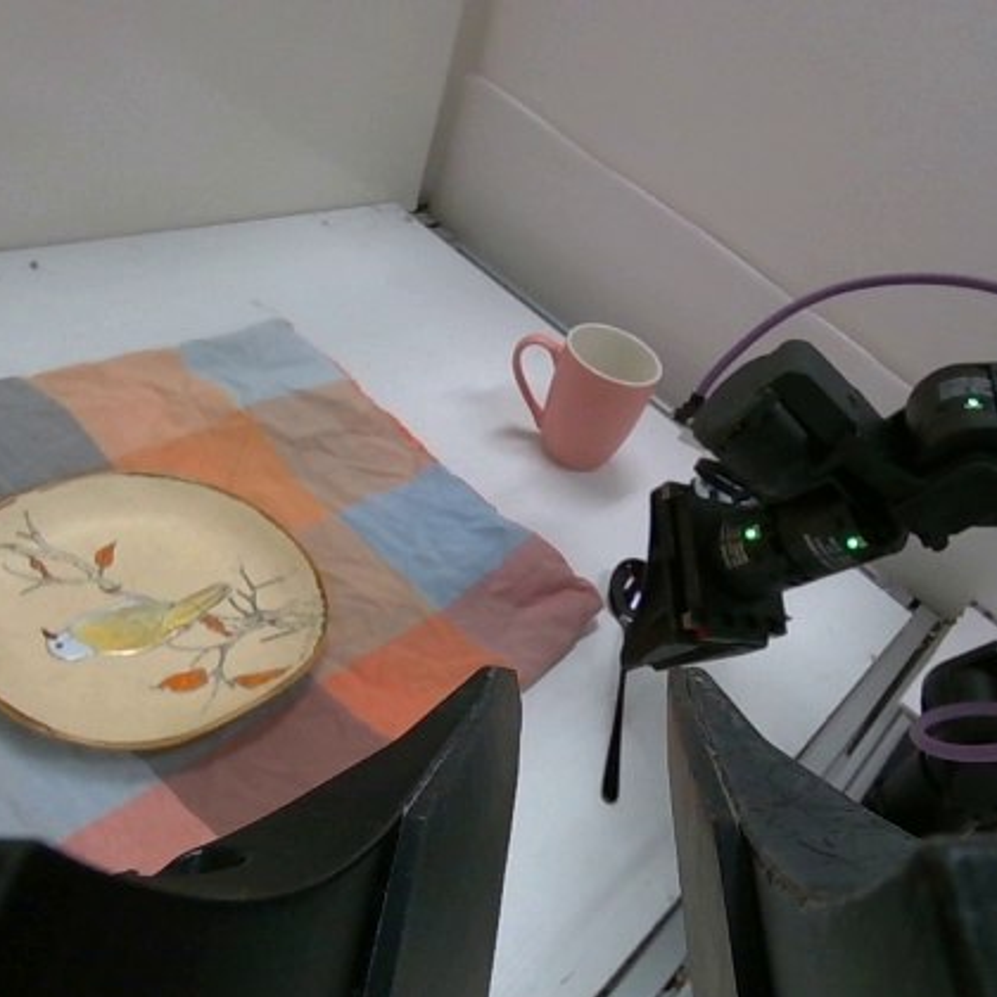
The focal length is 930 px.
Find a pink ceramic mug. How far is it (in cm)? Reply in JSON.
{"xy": [604, 366], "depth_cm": 77.8}
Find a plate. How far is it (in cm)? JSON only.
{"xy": [124, 611], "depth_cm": 52.1}
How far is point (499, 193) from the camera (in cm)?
99.6
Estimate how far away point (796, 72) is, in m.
0.78
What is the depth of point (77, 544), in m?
0.54
